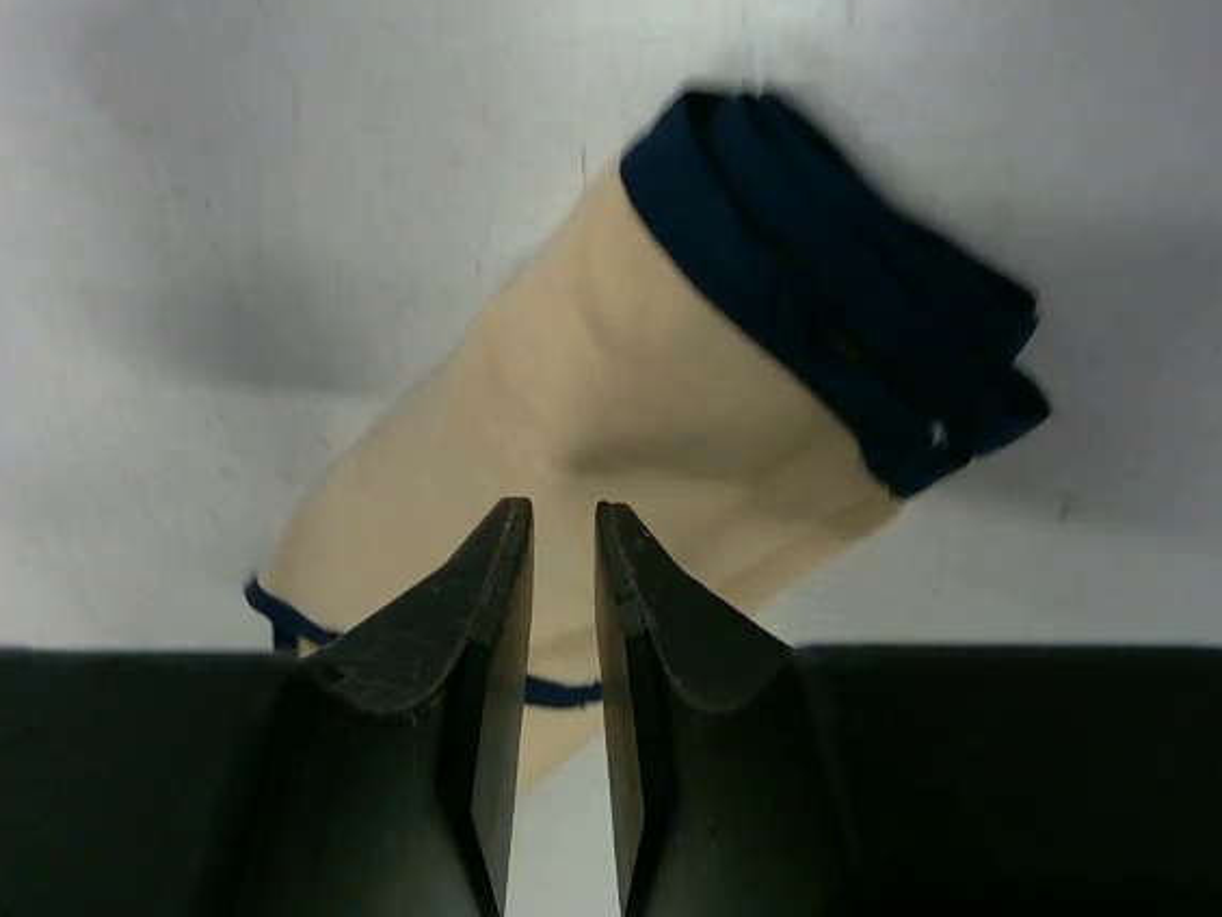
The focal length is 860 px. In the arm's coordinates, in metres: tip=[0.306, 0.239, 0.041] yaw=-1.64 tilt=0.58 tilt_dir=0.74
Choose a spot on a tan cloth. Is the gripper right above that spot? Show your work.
Tan cloth: at (600, 381)
Spot straight below the gripper: (605, 434)
Error right in the picture ~ -0.002 m
Error up in the picture ~ 0.011 m
Picture right, in the arm's axes = (cos(yaw), sin(yaw)) = (cos(-1.64), sin(-1.64)) = (-0.069, -0.998)
Picture up, in the arm's axes = (-sin(yaw), cos(yaw)) = (0.998, -0.069)
Move = error right * picture right + error up * picture up = -0.002 * (-0.069, -0.998) + 0.011 * (0.998, -0.069) = (0.011, 0.001) m
Target = tip + move = (0.306, 0.239) + (0.011, 0.001) = (0.317, 0.240) m
Distance to move = sqrt(0.011**2 + 0.001**2) = 0.011 m
Lined up (within 0.02 m)? 0.011 < 0.02, so yes
